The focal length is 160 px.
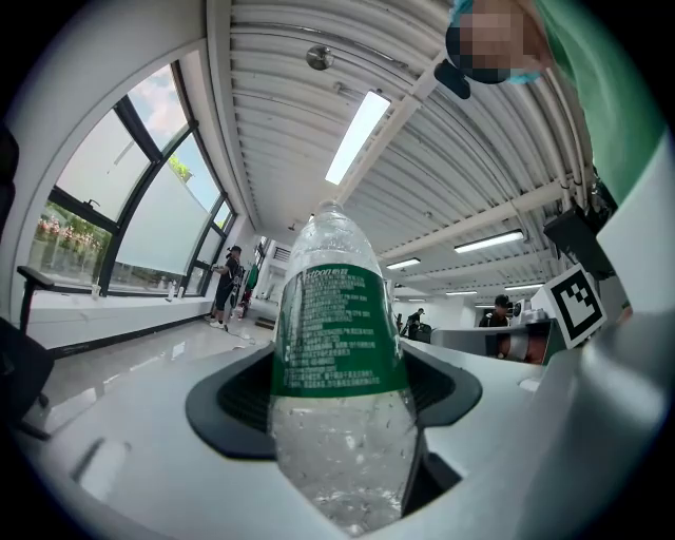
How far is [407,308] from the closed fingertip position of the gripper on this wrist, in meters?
6.374

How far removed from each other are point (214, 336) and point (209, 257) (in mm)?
1808

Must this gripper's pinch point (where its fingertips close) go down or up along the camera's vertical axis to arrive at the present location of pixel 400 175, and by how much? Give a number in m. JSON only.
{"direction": "up", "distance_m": 1.254}

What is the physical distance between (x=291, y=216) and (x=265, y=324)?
2.875 m

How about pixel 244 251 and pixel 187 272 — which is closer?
pixel 187 272

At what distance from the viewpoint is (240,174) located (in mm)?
2267

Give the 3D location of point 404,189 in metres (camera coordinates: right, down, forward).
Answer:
(0.978, -1.115, 2.032)

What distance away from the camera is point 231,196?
276.1 cm

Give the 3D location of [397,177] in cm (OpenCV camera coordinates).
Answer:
(81.5, -119.6, 187.8)

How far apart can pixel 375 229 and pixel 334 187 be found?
4.405 feet

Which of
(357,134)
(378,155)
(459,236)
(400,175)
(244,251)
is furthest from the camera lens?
(244,251)

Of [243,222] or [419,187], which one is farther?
[243,222]

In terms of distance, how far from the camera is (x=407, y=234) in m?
3.143

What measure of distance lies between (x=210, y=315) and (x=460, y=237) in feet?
17.829

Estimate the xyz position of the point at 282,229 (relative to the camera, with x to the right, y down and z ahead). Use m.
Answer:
(-1.662, -1.185, 4.732)

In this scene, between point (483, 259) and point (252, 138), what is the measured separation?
5.108 meters

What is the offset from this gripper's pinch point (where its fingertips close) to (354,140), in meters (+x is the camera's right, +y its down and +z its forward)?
(0.170, -1.231, 1.134)

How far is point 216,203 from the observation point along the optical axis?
253.6cm

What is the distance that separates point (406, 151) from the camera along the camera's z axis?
1.467 meters

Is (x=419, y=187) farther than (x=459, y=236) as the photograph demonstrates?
No

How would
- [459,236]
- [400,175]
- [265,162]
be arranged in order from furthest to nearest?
1. [459,236]
2. [265,162]
3. [400,175]

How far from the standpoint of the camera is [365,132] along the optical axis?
1134mm

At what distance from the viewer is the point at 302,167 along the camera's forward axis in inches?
83.44

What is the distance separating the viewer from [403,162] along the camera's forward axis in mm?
1631

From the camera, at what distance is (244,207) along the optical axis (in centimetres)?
321.2

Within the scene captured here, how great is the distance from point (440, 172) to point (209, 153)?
3.130 metres

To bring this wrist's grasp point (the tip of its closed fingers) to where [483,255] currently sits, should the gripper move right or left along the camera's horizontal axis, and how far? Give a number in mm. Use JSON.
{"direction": "right", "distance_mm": 3363}
